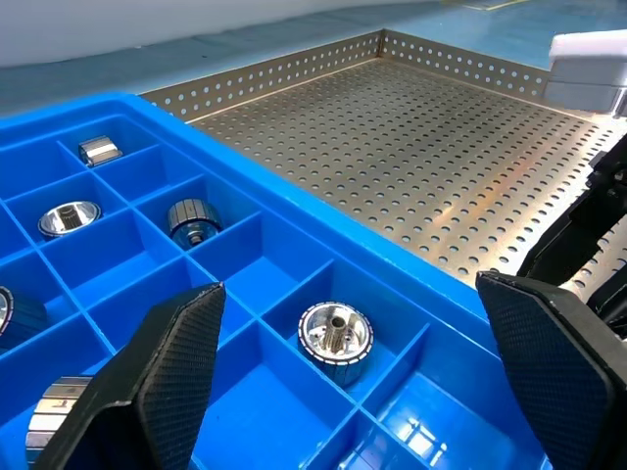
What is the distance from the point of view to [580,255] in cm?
19.4

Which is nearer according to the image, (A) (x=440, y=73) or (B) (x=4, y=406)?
(B) (x=4, y=406)

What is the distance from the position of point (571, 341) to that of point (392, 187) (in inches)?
11.91

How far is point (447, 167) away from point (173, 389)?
0.372 metres

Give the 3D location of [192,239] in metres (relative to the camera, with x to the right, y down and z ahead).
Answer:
(-0.073, 0.001, 0.232)

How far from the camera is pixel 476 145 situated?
1.413 feet

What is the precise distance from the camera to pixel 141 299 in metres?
0.190

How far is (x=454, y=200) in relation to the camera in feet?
1.134

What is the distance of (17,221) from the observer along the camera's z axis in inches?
8.32

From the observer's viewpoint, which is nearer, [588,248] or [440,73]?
[588,248]

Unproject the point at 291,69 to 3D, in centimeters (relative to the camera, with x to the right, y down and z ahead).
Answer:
(-3.1, -23.7, 53.3)

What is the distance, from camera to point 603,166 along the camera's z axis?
171 millimetres

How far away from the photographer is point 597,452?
6.2cm

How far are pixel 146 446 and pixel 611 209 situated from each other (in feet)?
0.689

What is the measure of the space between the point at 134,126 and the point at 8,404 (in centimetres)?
18.5

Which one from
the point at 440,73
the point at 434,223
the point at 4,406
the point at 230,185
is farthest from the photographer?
the point at 440,73

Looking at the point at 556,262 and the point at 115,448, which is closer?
the point at 115,448

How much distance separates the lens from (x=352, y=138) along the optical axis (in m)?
0.431

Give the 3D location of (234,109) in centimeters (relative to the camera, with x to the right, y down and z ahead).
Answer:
(-10.1, -16.5, 48.7)

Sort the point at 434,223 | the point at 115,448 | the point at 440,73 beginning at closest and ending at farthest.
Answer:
the point at 115,448 → the point at 434,223 → the point at 440,73

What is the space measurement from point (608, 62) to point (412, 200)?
203 mm

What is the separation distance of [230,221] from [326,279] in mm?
83

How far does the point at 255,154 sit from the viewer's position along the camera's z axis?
399mm
